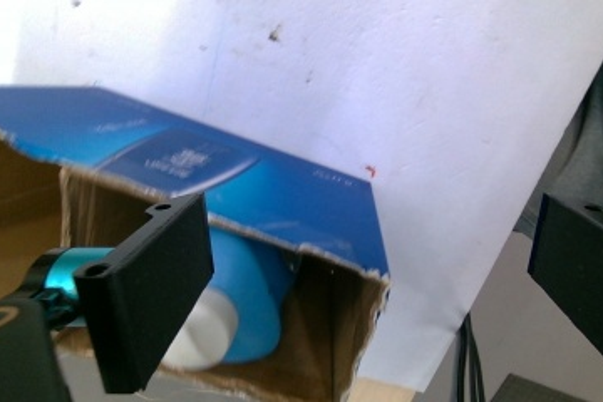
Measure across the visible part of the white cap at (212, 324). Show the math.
Actual span ≈ 3.6 cm
Endpoints: (186, 369), (228, 298)
Span in the image = √((228 - 186)² + (369 - 298)²) = 82 px
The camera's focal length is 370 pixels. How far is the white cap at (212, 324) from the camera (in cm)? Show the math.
Depth = focal length · actual span / span in the image = 370 · 3.6 / 82 = 16.2 cm
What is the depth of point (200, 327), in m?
0.144
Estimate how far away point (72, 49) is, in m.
0.293
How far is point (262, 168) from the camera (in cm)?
25.1
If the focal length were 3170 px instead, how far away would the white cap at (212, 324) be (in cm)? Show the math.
Depth = focal length · actual span / span in the image = 3170 · 3.6 / 82 = 139.2 cm
